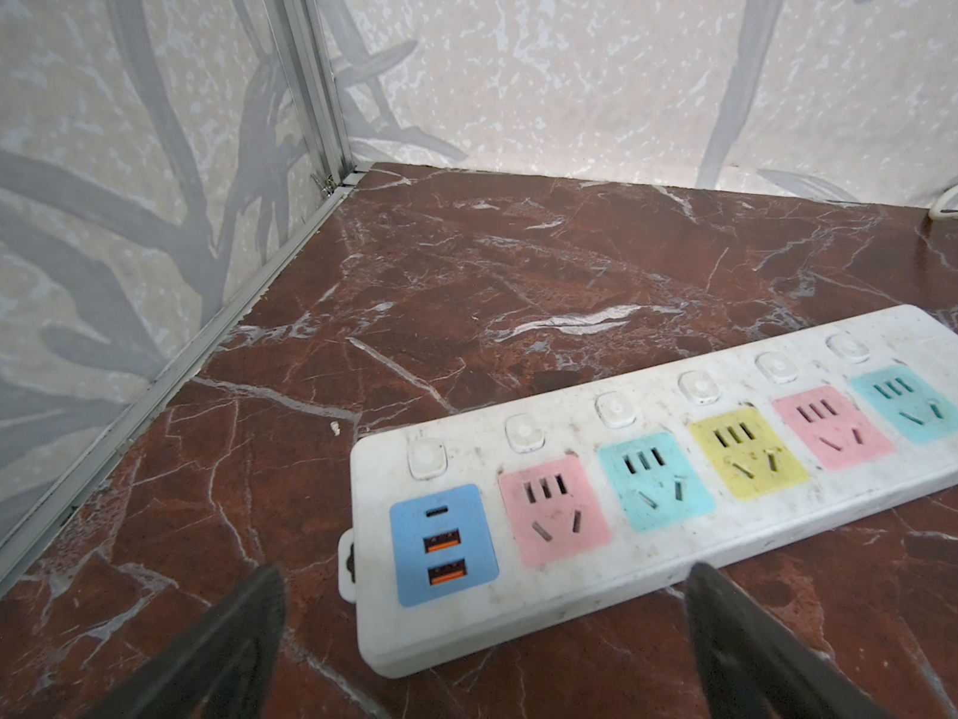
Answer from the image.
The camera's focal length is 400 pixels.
[request] I want to know the distance between the gripper fingertips and the white power strip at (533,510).
[reply] 66 millimetres
[request] Compute the depth of the blue socket block at (441,537) in camera coordinates.
[reply] 152 millimetres
[request] Determine whether the blue socket block at (441,537) is positioned to the right of the gripper in the frame. True or false?
[reply] false
